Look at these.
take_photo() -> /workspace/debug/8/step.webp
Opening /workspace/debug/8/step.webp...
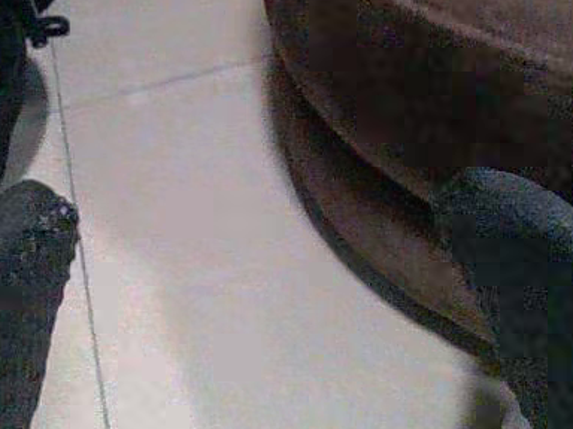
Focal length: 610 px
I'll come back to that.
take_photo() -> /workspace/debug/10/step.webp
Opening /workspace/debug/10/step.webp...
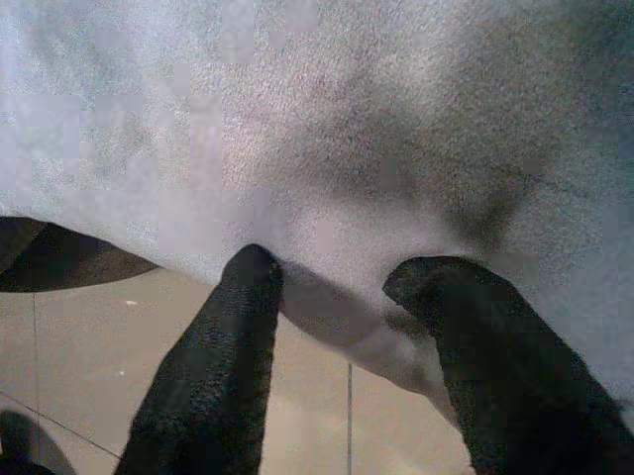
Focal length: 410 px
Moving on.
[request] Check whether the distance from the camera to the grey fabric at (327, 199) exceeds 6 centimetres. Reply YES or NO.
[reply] YES.
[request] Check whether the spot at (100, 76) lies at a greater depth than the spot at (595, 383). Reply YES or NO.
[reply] YES.
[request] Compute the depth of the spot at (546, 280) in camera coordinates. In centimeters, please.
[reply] Roughly 8.5 centimetres from the viewpoint.
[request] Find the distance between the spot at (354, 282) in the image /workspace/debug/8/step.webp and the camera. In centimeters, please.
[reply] It's roughly 64.8 centimetres from the lens.
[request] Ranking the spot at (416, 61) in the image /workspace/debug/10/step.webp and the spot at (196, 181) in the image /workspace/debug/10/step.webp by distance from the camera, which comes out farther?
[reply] The more distant is the spot at (196, 181) in the image /workspace/debug/10/step.webp.
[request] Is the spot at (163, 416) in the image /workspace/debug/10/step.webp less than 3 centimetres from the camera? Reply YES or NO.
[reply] NO.
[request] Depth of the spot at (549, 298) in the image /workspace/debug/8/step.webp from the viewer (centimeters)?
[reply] Roughly 8.0 centimetres from the viewpoint.
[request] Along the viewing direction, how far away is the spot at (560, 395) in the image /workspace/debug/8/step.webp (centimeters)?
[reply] It's 8.0 centimetres away.
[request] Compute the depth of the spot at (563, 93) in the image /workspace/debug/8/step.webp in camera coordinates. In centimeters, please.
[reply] Maybe 32.0 centimetres.
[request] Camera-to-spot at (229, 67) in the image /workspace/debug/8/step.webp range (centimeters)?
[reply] That's 86.3 centimetres.
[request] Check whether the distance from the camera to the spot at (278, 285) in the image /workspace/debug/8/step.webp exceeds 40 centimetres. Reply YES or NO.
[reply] YES.
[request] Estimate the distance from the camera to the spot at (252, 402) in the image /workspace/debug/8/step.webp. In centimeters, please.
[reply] I'd say 57.8 centimetres.
